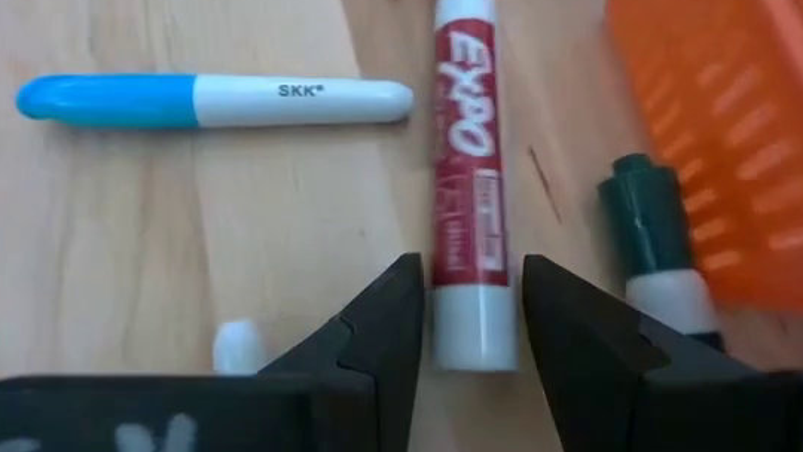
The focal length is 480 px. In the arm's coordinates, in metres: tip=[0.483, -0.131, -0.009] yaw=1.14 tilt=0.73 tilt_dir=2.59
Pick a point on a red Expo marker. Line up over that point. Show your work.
Red Expo marker: pixel (469, 141)
Going straight down, the gripper lands at: (471, 269)
Offset right in the picture ≈ -0.003 m
Offset up in the picture ≈ 0.025 m
Picture right, in the arm's axes = (cos(yaw), sin(yaw)) = (cos(1.14), sin(1.14)) = (0.418, 0.909)
Picture up, in the arm's axes = (-sin(yaw), cos(yaw)) = (-0.909, 0.418)
Move = offset right × picture right + offset up × picture up = -0.003 × (0.418, 0.909) + 0.025 × (-0.909, 0.418) = (-0.024, 0.008) m
Goal = tip + move = (0.483, -0.131) + (-0.024, 0.008) = (0.459, -0.123) m
Distance to move = √((-0.024)² + 0.008²) = 0.025 m
Already lined up (within 0.02 m)? 0.025 ≥ 0.02, so no
